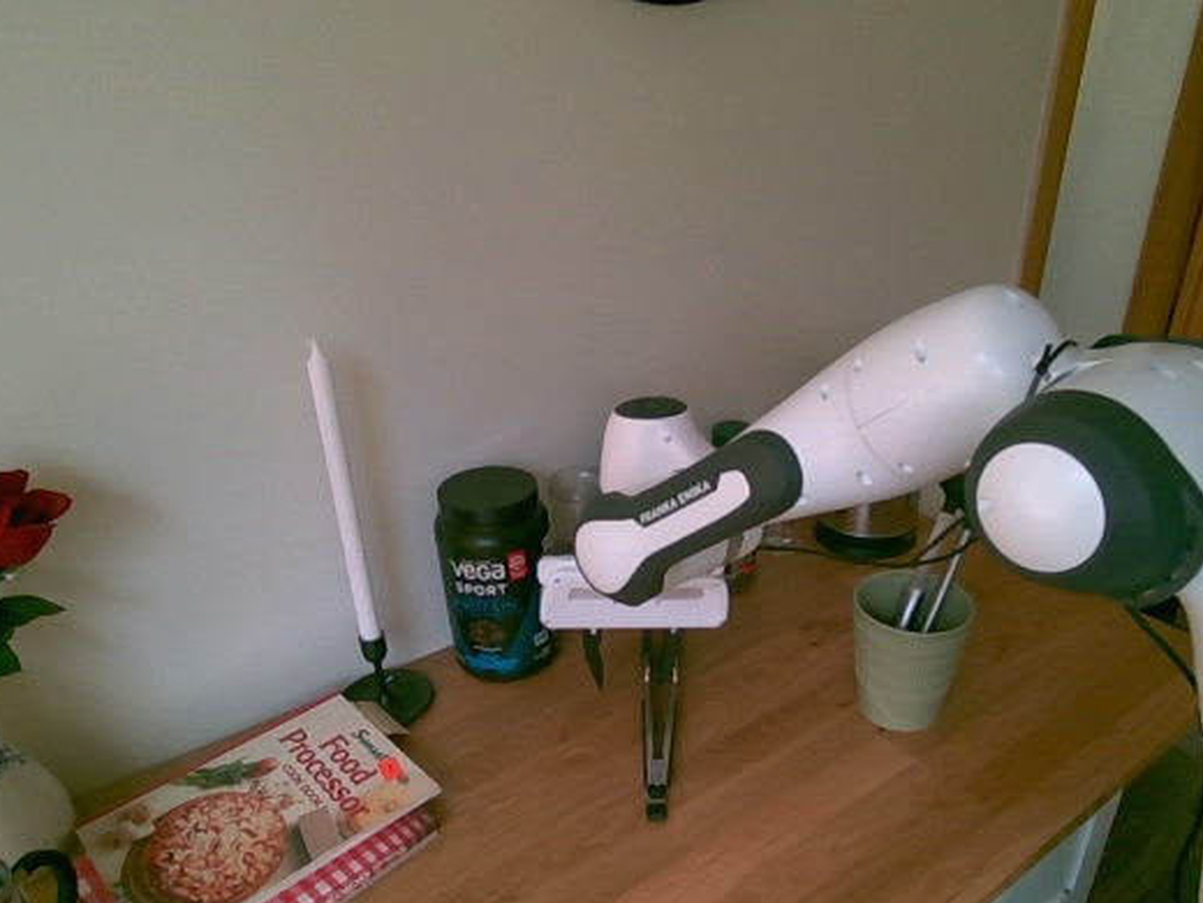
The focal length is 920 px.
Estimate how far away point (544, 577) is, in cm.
95.3
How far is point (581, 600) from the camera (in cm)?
95.6
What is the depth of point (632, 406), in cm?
85.8
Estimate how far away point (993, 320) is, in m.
0.533
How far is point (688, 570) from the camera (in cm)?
78.8
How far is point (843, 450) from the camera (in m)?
0.617
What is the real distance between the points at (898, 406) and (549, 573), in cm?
46.4
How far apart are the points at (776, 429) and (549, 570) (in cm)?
37.5
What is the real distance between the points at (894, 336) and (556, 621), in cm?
50.4
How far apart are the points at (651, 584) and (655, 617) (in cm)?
22.6
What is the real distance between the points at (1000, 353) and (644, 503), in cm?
29.3
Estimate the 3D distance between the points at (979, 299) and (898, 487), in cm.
13.6
